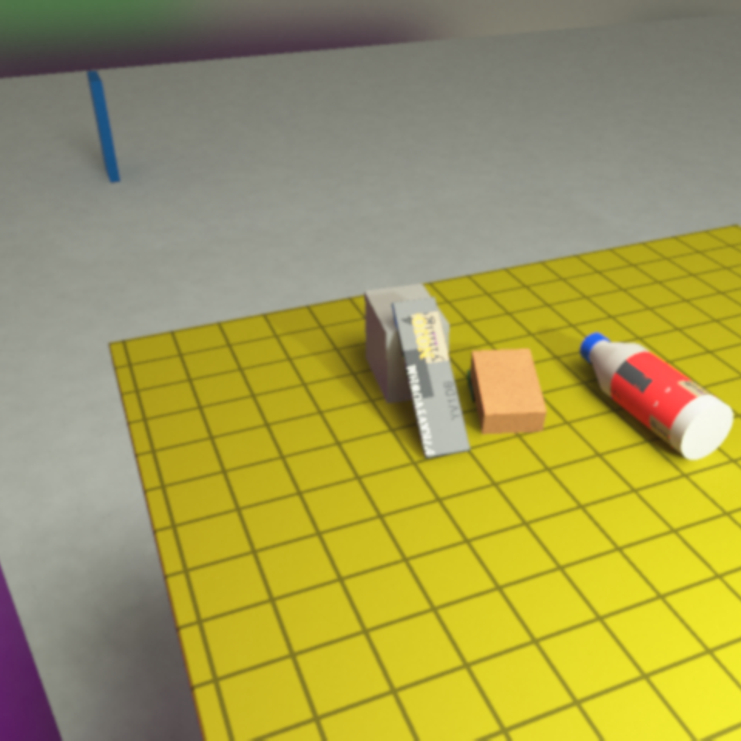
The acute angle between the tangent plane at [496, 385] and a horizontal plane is 12 deg.
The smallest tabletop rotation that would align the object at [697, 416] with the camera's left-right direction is 65 deg.
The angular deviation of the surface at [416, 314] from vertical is 49 deg.
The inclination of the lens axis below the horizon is 33 deg.
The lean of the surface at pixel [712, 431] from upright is 0 deg.
